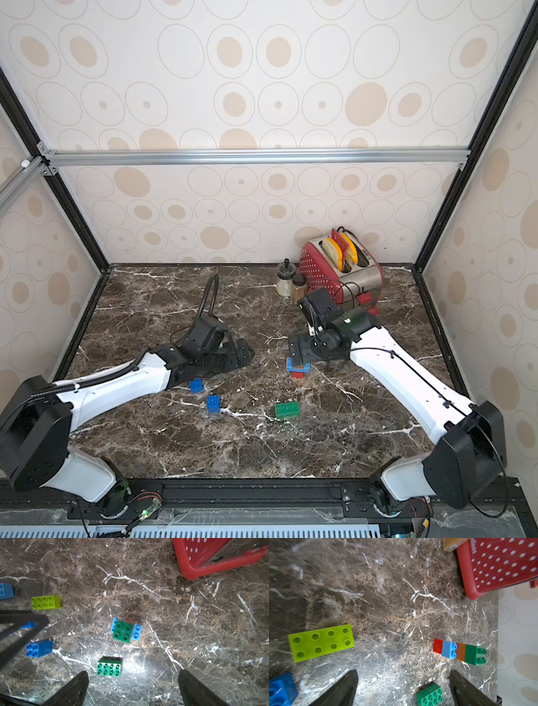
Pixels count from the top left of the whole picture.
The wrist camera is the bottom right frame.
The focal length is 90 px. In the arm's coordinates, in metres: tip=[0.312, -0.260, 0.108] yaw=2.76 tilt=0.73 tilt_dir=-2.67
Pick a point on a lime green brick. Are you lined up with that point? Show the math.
Lime green brick: at (321, 642)
Going straight down, the gripper lands at: (376, 653)
Offset right in the image ≈ -0.078 m
Offset up in the image ≈ 0.027 m
Image right, in the arm's axes = (cos(yaw), sin(yaw)) = (cos(2.76), sin(2.76)) = (-0.928, 0.372)
Image up, in the arm's axes = (-sin(yaw), cos(yaw)) = (-0.372, -0.928)
Move = offset right × image right + offset up × image up = -0.078 × (-0.928, 0.372) + 0.027 × (-0.372, -0.928) = (0.062, -0.054) m
Target = tip + move = (0.312, -0.260) + (0.062, -0.054) = (0.374, -0.314) m
Length of the move = √(0.062² + (-0.054)²) = 0.082 m
Lined up (within 0.02 m)? 0.082 ≥ 0.02, so no
